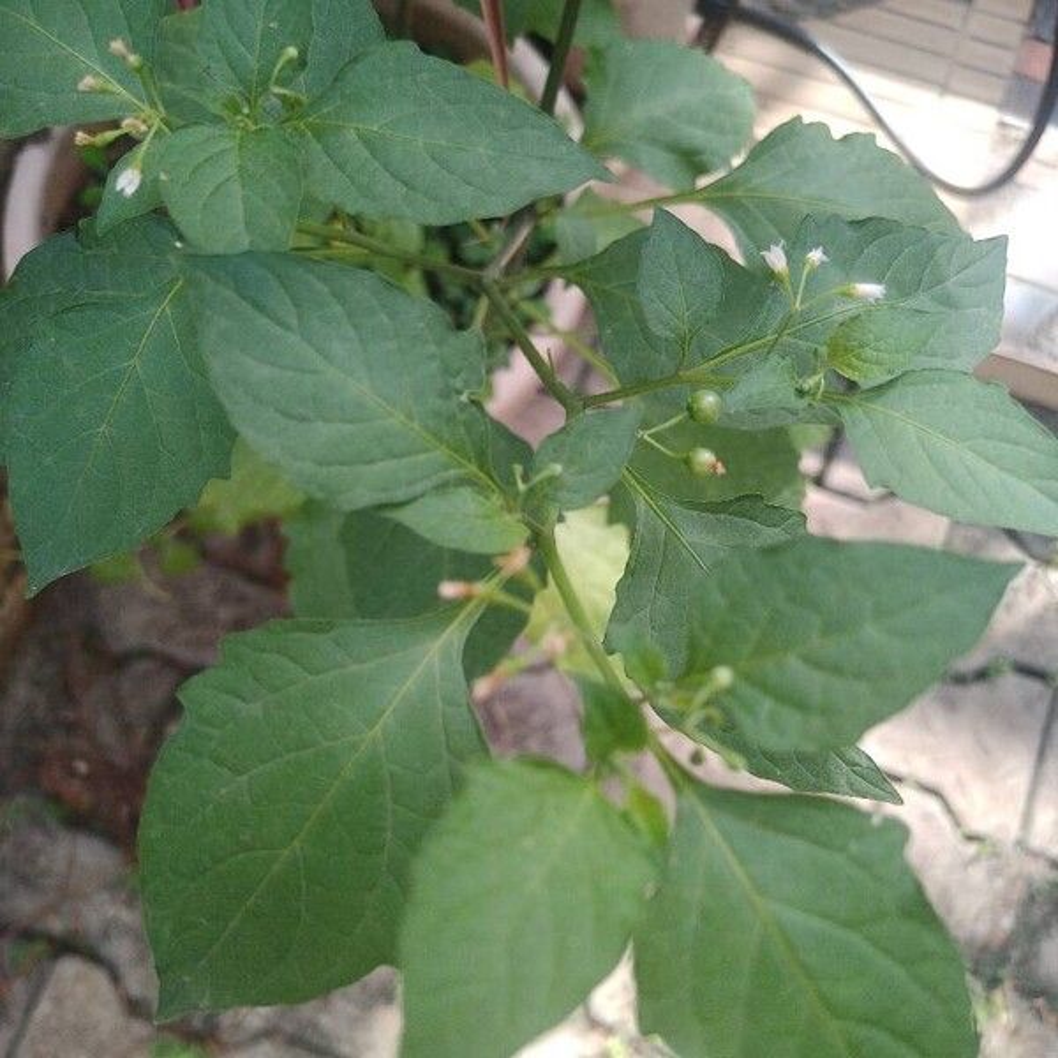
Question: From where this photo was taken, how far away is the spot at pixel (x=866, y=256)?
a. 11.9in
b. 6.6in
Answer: a.

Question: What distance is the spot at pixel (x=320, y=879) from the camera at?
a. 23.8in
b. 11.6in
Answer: b.

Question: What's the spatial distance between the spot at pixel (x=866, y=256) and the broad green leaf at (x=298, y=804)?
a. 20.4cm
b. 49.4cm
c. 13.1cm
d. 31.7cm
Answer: c.

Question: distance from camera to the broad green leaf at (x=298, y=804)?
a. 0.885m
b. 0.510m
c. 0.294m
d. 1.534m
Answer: c.

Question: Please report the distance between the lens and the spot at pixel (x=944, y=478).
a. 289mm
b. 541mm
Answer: a.

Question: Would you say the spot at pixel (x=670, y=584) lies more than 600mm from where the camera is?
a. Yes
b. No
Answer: b.

